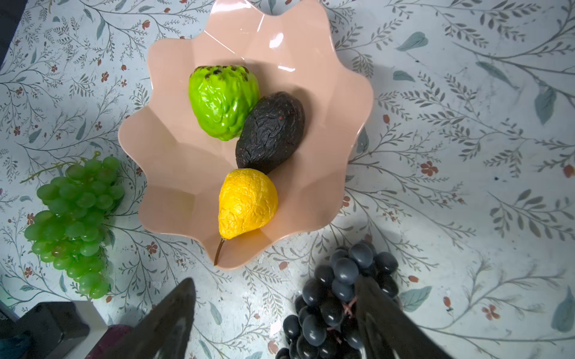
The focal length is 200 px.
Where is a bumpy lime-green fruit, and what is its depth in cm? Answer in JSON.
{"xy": [224, 90], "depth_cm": 18.7}
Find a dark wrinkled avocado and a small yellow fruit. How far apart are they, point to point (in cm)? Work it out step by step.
Dark wrinkled avocado: at (272, 133), depth ≈ 19.0 cm
Small yellow fruit: at (248, 193), depth ≈ 17.3 cm
Gap in the image plane ≈ 5.5 cm
Depth gap = 19.0 − 17.3 = 1.7 cm
Total distance = √(gap in the image plane² + depth gap²) = √(5.5² + 1.7²) = 5.8 cm
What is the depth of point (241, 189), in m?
0.175
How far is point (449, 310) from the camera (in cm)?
18.5
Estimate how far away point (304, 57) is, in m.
0.213
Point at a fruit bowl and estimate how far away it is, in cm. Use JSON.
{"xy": [282, 46], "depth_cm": 22.1}
